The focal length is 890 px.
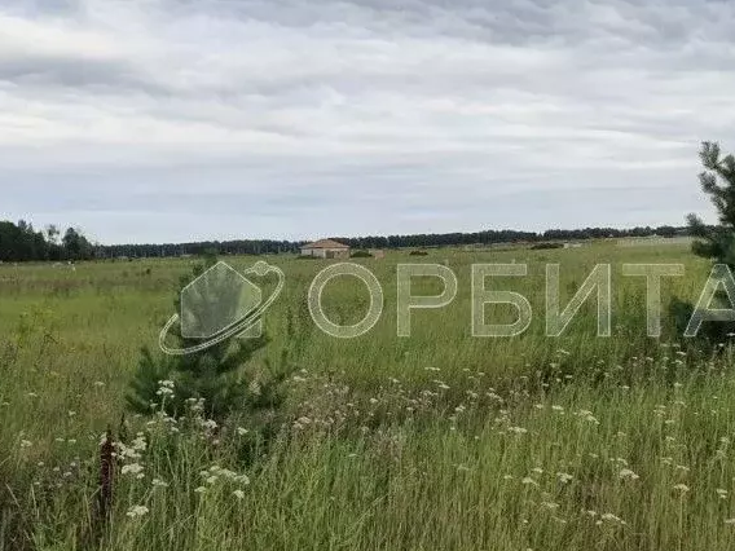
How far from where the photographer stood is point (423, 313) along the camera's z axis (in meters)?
16.7

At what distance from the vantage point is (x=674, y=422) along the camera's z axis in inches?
254

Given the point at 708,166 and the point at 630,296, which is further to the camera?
the point at 630,296

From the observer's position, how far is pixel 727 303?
10514mm

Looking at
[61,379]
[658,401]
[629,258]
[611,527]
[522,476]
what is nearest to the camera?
[611,527]

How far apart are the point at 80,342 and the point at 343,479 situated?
9.55 metres

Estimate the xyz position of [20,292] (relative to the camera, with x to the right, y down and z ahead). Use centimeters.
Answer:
(-1050, 57, 2841)

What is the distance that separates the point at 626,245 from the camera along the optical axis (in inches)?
2876

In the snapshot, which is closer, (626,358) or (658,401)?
(658,401)

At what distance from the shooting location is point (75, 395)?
911cm

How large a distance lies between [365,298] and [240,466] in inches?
620

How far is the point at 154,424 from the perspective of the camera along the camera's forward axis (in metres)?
5.89

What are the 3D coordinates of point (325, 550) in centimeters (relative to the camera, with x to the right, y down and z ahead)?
(-20, 134, 436)

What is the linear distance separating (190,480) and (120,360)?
716 cm

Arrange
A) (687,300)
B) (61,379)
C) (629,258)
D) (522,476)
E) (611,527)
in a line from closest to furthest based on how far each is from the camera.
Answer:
1. (611,527)
2. (522,476)
3. (61,379)
4. (687,300)
5. (629,258)

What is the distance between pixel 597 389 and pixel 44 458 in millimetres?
5316

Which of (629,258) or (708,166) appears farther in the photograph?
(629,258)

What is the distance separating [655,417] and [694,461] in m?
1.04

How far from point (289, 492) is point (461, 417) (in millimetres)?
3780

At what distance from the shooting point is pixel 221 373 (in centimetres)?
668

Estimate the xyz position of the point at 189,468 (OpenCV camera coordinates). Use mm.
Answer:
(-965, 1063, 4975)

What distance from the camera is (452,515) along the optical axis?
482cm

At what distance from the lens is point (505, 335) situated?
1249 cm
